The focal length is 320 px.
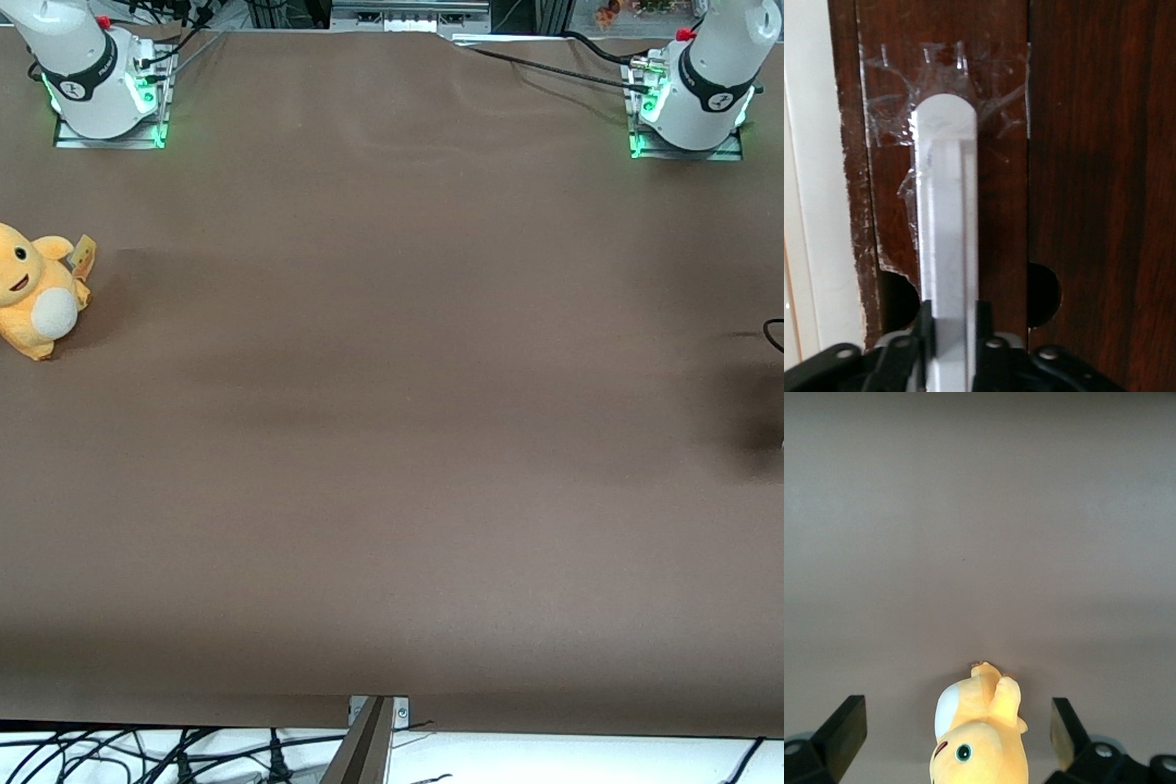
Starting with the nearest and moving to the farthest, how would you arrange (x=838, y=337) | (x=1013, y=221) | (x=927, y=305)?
(x=927, y=305) < (x=1013, y=221) < (x=838, y=337)

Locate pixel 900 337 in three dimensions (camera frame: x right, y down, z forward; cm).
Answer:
(-3.0, 5.3, 11.9)

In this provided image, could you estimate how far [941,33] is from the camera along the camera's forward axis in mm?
152

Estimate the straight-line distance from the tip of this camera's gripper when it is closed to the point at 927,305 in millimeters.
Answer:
18

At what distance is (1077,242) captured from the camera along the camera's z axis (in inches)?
7.01

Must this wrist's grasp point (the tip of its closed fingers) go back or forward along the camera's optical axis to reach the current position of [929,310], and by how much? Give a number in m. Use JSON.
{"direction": "back", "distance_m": 0.019}

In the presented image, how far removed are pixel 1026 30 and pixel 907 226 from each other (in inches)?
4.56

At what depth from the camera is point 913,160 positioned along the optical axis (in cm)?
16.1

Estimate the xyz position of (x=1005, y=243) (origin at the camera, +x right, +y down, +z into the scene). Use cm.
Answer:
(1.4, 2.6, 17.4)

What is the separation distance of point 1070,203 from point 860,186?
0.11 meters

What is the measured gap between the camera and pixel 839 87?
0.16 meters

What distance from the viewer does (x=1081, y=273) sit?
18.2cm

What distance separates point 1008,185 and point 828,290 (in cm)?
12.5

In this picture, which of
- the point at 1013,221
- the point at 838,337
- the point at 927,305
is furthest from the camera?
the point at 838,337

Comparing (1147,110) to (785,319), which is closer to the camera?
(1147,110)

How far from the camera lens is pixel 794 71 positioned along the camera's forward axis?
16.4 centimetres

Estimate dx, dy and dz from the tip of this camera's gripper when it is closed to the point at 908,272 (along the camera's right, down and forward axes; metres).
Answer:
(-0.026, -0.011, 0.014)

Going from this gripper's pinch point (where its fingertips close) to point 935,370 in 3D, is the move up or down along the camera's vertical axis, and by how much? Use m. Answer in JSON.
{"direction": "down", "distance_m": 0.022}

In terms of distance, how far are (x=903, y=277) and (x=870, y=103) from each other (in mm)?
97

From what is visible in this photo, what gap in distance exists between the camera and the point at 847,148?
0.16 meters

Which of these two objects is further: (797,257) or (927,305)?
(797,257)

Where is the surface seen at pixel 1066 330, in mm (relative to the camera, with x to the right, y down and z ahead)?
(52, 80, 188)

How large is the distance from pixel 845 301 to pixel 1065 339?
0.14 meters

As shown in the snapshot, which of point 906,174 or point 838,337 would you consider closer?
point 906,174

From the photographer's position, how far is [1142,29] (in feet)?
0.53

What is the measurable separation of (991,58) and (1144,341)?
0.19 m

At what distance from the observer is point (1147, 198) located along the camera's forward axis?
0.18m
